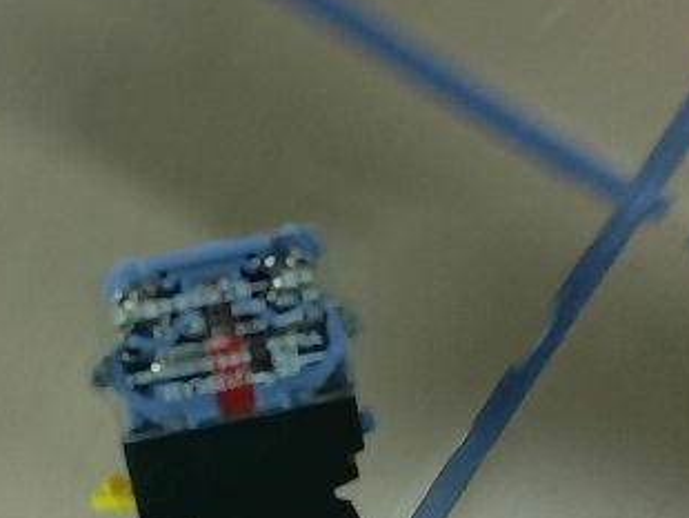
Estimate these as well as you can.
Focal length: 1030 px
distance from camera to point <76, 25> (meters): 0.338
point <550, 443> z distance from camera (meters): 0.353
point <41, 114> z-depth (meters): 0.339
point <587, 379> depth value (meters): 0.351
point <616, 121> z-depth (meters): 0.341
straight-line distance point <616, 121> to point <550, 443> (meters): 0.108
